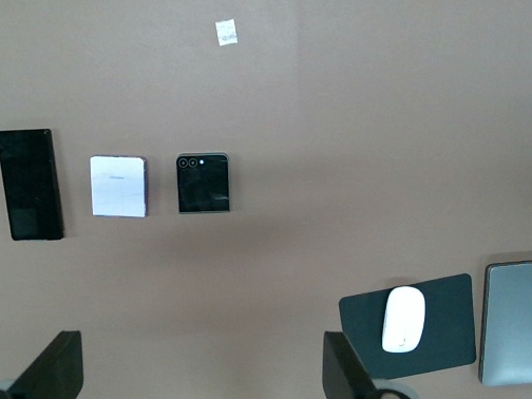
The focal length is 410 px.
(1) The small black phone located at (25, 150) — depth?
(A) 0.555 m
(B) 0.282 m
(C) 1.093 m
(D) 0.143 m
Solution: A
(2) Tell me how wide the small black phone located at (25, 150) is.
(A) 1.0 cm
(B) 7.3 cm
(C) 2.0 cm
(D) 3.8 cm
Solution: B
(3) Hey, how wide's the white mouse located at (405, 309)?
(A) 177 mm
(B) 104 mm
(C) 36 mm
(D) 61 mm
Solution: D
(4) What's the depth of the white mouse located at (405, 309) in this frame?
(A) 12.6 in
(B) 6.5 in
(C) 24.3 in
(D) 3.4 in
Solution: C
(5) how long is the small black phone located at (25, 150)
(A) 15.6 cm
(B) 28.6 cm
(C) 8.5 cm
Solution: A
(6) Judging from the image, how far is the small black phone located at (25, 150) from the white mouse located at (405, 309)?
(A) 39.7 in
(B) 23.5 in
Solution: B
